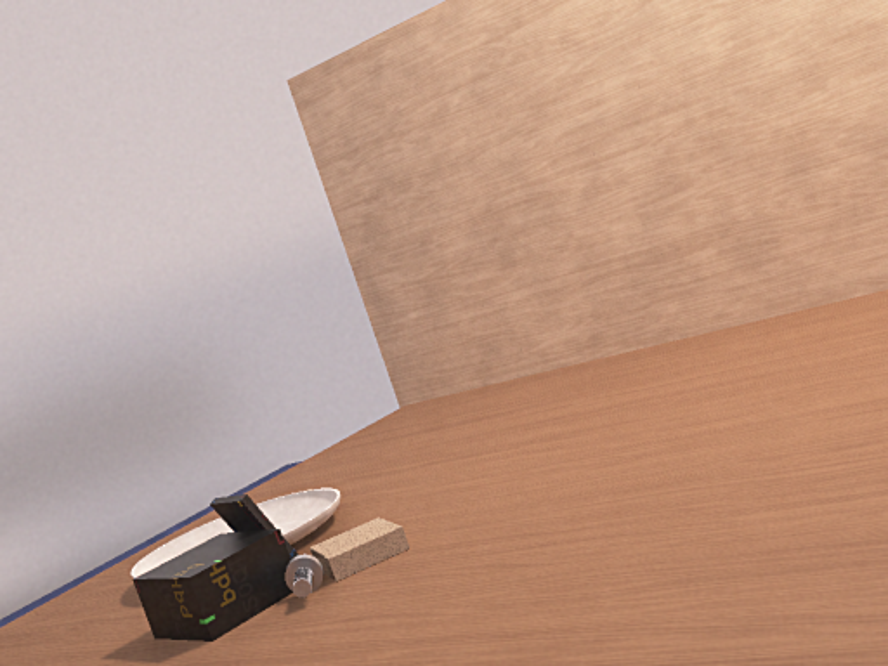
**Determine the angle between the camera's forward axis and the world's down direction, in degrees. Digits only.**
86

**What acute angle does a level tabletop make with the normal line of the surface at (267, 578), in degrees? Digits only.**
0

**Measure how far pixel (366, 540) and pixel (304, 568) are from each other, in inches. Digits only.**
2.3

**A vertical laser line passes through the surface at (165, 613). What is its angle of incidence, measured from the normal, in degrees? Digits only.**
90

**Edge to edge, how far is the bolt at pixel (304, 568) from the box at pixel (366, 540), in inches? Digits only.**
0.2

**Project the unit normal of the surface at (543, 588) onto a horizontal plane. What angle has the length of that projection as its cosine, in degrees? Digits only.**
90

